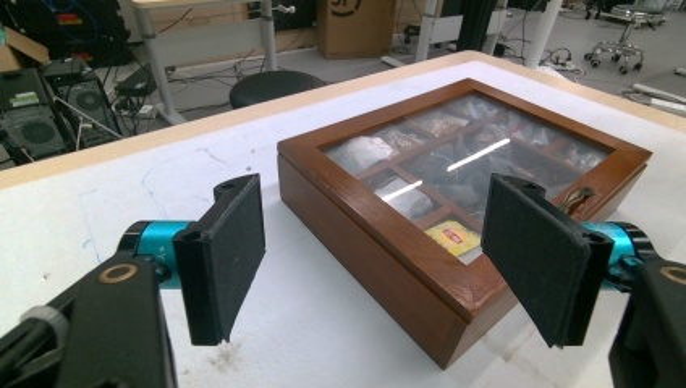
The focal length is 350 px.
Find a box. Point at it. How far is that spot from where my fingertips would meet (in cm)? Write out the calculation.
Where the fingertips would meet: at (375, 213), depth ≈ 11.2 cm
Box: at (353, 21), depth ≈ 252.0 cm
Ahead = object depth - fingertip depth = 252.0 - 11.2 = 240.8 cm
Right of the fingertips ≈ 7.5 cm
Down from the fingertips ≈ -124.1 cm
Distance = √(ahead² + right² + down²) = √(240.8² + 7.5² + (-124.1)²) = 271.0 cm
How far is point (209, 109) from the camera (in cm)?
190.1
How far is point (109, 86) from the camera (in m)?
2.063
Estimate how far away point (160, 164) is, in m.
0.362
